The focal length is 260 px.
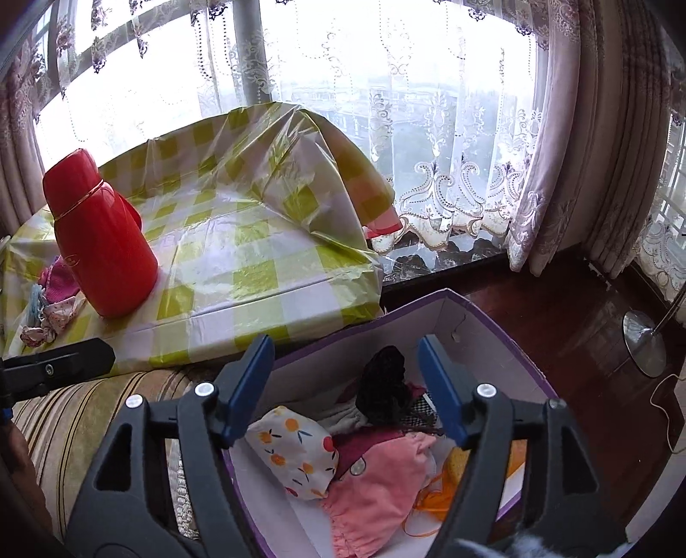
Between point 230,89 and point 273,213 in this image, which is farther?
point 230,89

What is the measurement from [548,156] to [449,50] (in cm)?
48.9

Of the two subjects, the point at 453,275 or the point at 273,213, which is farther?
the point at 453,275

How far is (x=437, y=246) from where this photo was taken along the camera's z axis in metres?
1.008

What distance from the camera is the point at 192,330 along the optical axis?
0.255m

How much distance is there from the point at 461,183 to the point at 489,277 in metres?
0.506

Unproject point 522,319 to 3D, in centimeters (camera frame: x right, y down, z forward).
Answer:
(77.0, 23.1, 95.7)

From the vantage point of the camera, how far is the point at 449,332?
350 mm

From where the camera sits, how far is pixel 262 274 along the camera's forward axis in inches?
12.52

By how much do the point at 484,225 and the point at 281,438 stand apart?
1177 mm

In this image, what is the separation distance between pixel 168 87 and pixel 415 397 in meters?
0.912

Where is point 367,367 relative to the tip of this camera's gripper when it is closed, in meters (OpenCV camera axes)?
(0.024, 0.089, 0.184)

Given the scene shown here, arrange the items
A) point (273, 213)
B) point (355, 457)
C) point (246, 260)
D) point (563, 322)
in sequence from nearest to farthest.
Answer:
1. point (355, 457)
2. point (246, 260)
3. point (273, 213)
4. point (563, 322)

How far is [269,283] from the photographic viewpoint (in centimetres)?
30.4

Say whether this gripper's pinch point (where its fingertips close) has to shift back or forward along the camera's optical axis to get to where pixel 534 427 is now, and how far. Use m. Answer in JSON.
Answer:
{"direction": "back", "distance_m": 0.073}

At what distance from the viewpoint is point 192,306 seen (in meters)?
0.282

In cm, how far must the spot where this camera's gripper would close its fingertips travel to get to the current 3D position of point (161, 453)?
10.1

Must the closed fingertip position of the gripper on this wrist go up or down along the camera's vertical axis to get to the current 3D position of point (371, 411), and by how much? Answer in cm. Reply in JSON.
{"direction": "down", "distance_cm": 12.4}

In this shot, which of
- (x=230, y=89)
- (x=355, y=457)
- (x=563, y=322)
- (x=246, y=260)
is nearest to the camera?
(x=355, y=457)

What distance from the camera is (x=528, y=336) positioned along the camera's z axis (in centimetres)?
89.6

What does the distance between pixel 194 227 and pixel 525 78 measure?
112.5cm

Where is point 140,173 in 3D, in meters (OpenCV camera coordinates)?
(-0.578, -0.261, 0.536)

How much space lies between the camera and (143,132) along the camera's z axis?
1.782 feet

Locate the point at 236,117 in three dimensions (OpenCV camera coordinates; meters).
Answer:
(-0.298, -0.401, 0.583)

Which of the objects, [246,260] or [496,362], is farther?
[246,260]

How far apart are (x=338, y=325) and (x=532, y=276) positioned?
128.7 centimetres

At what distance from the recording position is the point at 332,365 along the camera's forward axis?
305 millimetres
